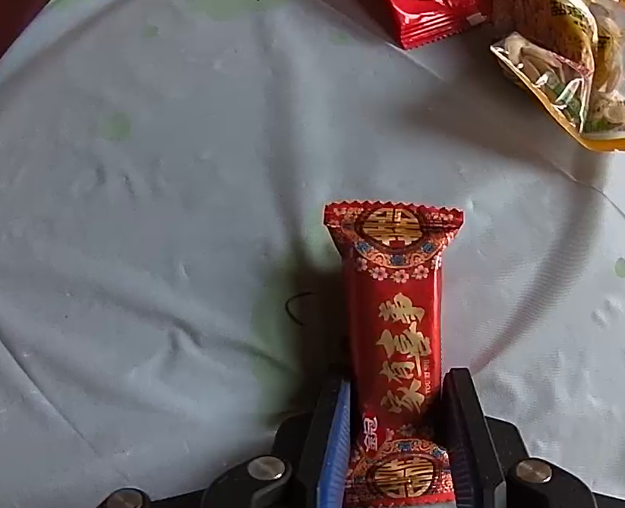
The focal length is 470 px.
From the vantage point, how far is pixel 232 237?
0.134 meters

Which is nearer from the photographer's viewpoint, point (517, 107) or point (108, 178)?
point (108, 178)

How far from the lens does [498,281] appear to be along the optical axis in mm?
134

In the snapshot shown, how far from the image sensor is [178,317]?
4.91 inches

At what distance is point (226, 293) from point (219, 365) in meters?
0.020

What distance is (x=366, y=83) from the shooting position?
0.159m

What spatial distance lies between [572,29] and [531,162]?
0.184ft

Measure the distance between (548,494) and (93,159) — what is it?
15.4 centimetres

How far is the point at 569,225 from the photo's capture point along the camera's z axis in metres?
0.143

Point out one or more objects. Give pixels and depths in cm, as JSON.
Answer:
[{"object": "tablecloth", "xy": [131, 200], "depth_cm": 13.7}, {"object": "red sweet packet", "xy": [395, 336], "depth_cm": 11.0}]

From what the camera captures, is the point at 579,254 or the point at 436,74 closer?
the point at 579,254

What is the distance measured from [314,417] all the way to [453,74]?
0.442ft

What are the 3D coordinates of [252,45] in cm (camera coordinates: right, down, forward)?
(-2.5, -7.8, 16.3)

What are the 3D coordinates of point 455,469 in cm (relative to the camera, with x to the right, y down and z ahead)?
(3.0, 4.8, 9.1)

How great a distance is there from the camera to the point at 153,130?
14.6 cm

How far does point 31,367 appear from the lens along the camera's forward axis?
11.5cm

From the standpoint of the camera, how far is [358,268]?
0.114 meters

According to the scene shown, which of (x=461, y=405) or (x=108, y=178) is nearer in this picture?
(x=461, y=405)
